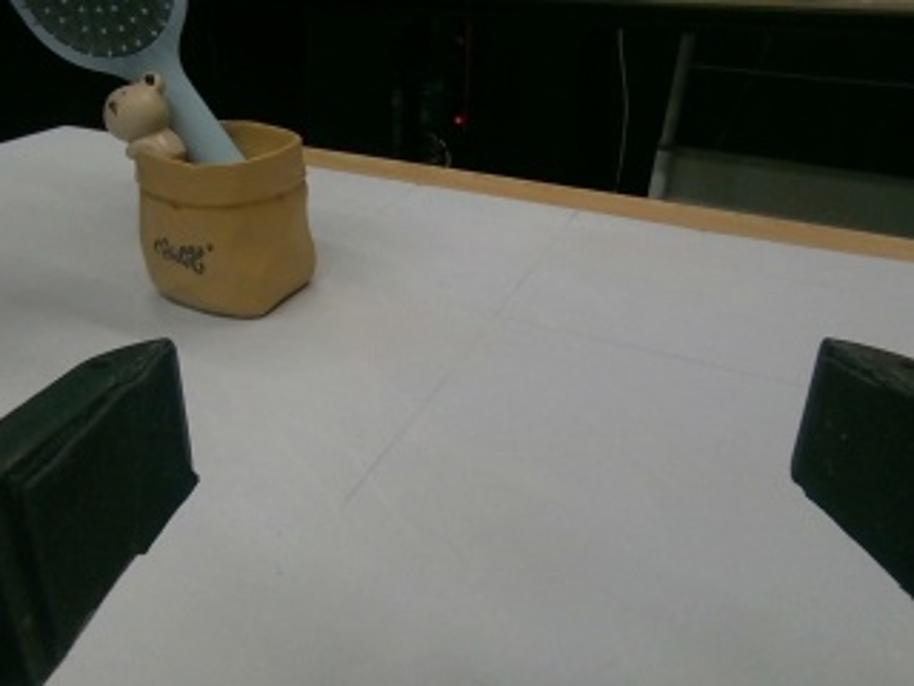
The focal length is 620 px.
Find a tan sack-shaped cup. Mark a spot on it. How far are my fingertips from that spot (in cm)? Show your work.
Where the fingertips would meet: at (488, 379), depth ≈ 11.2 cm
Tan sack-shaped cup: at (227, 244), depth ≈ 27.8 cm
Ahead = object depth − fingertip depth = 27.8 − 11.2 = 16.6 cm
Right of the fingertips ≈ -10.4 cm
Down from the fingertips ≈ -5.1 cm
Straight-line distance = √(ahead² + right² + down²) = √(16.6² + (-10.4)² + (-5.1)²) = 20.2 cm
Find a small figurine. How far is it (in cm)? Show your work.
Pixel: (135, 110)
Edge pixels: (112, 133), (169, 114)
Size in pixels = √((169 − 112)² + (133 − 114)²) = 60 px
True size ≈ 2.5 cm
Depth = focal length × true size ÷ size in pixels = 620 × 2.5 ÷ 60 = 25.8 cm
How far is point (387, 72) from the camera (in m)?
1.59
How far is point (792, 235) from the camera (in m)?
0.41
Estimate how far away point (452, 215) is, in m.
0.41
